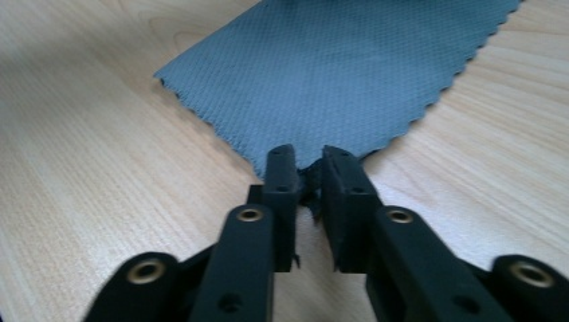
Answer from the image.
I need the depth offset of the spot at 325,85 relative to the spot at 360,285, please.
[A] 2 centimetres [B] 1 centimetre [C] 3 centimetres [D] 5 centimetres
[D] 5 centimetres
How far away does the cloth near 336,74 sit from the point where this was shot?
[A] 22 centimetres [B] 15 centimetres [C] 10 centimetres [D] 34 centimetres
[B] 15 centimetres
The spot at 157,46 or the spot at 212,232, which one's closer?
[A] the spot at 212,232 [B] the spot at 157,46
[A] the spot at 212,232
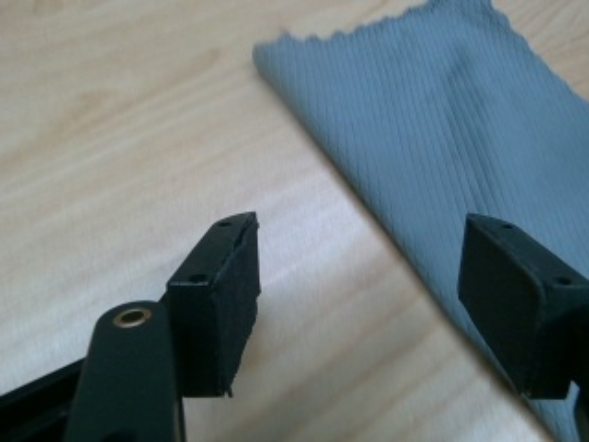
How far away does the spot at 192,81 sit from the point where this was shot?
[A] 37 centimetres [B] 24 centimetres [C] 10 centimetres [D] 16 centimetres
[D] 16 centimetres
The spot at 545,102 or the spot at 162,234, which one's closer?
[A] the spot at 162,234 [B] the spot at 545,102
[A] the spot at 162,234
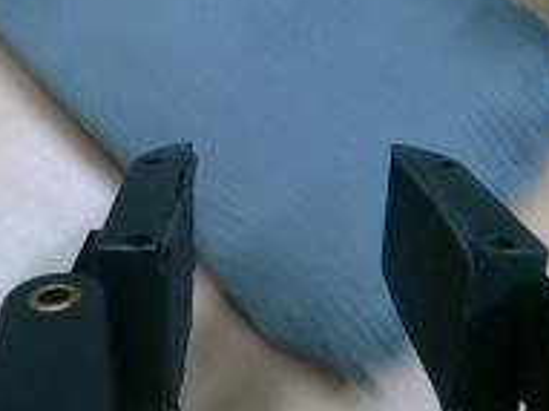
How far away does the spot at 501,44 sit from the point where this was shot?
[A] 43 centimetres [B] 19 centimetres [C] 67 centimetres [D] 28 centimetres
[B] 19 centimetres
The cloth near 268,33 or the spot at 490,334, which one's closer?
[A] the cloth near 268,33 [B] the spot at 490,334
[B] the spot at 490,334
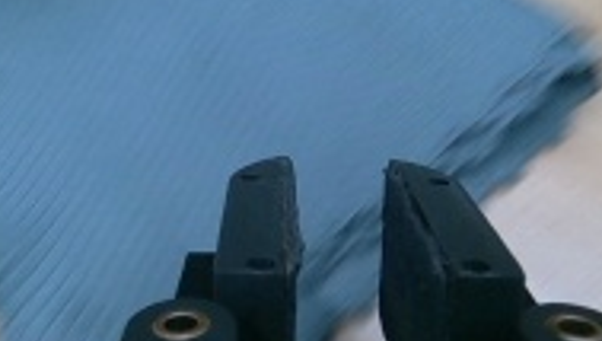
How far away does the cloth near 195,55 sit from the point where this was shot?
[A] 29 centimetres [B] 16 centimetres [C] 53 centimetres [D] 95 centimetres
[B] 16 centimetres
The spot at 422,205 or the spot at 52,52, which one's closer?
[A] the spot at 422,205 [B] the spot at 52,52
[A] the spot at 422,205
